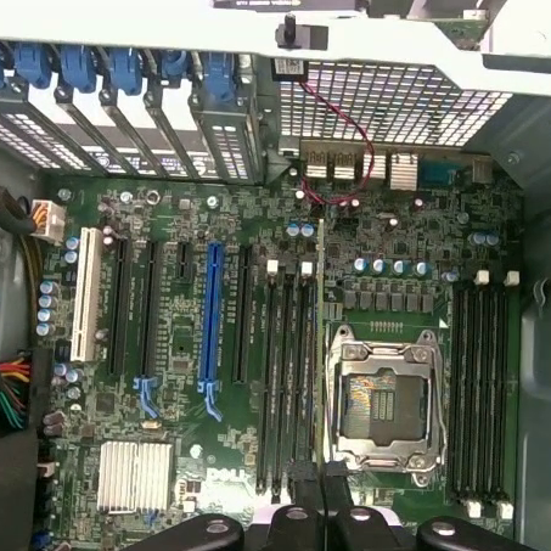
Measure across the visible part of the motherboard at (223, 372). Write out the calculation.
Physical size ~ 30.3 cm
Endpoints: (53, 378), (517, 362)
Size in pixels = sqrt((517 - 53)**2 + (378 - 362)**2) = 464 px
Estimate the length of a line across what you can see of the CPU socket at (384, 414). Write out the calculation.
Physical size ~ 8.2 cm
Endpoints: (381, 470), (390, 343)
Size in pixels = sqrt((390 - 381)**2 + (470 - 343)**2) = 127 px
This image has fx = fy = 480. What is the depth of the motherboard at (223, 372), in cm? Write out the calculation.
Depth = focal length * physical size / size in pixels = 480 * 30.3 / 464 = 31.3 cm
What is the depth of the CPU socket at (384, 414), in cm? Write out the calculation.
Depth = focal length * physical size / size in pixels = 480 * 8.2 / 127 = 31.0 cm
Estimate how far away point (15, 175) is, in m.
0.291
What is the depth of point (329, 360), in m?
0.315
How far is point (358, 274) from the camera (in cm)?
32.1
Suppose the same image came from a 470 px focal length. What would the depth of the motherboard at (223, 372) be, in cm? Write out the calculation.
Depth = focal length * physical size / size in pixels = 470 * 30.3 / 464 = 30.7 cm
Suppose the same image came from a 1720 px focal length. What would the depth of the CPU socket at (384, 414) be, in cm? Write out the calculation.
Depth = focal length * physical size / size in pixels = 1720 * 8.2 / 127 = 111.1 cm
